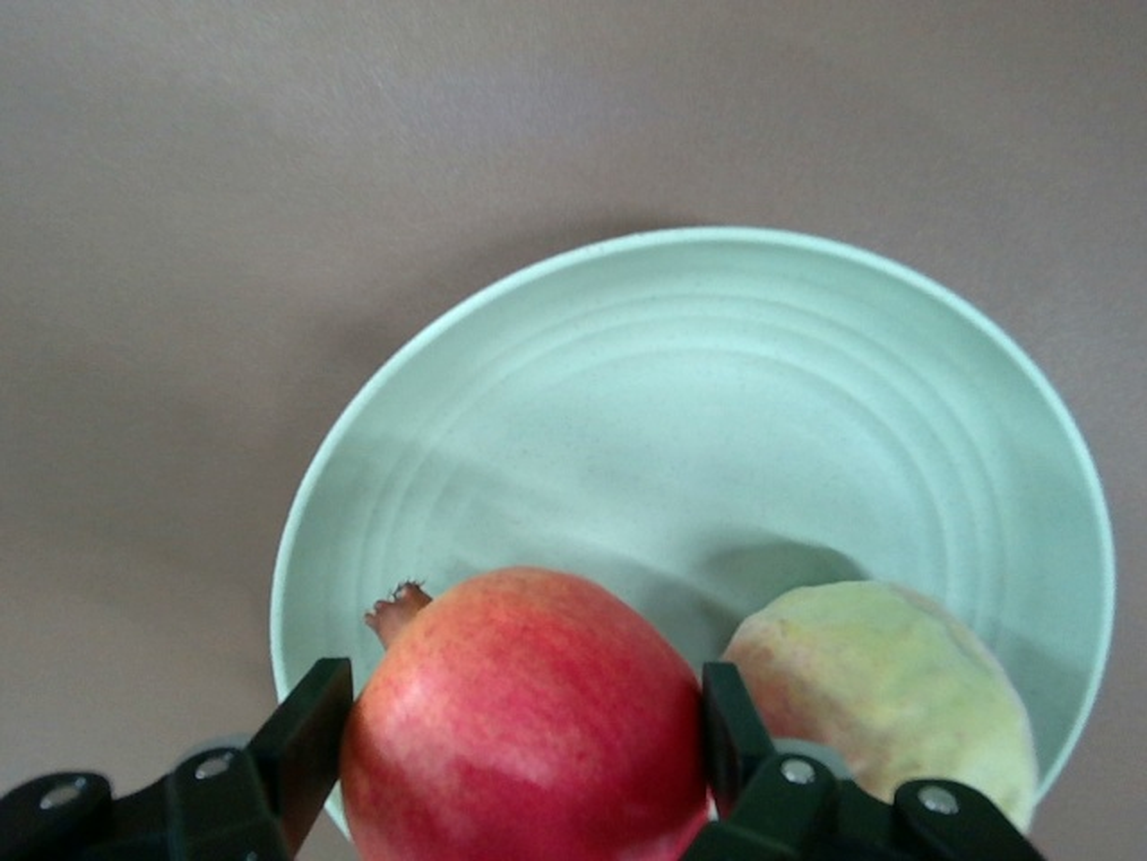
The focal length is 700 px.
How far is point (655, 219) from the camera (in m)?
0.18
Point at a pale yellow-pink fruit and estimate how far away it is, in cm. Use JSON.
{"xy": [879, 691], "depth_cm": 15.6}
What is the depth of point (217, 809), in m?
0.10
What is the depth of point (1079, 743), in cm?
22.9
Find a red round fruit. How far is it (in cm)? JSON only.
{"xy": [531, 718], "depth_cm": 12.1}
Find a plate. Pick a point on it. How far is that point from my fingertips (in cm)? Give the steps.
Where the fingertips would meet: pixel (532, 686), depth ≈ 16.4 cm
Plate: pixel (717, 393), depth ≈ 19.1 cm
Ahead = object depth - fingertip depth = 19.1 - 16.4 = 2.7 cm
Right of the fingertips ≈ 4.9 cm
Down from the fingertips ≈ -7.1 cm
Straight-line distance = sqrt(ahead^2 + right^2 + down^2) = sqrt(2.7^2 + 4.9^2 + (-7.1)^2) = 9.0 cm
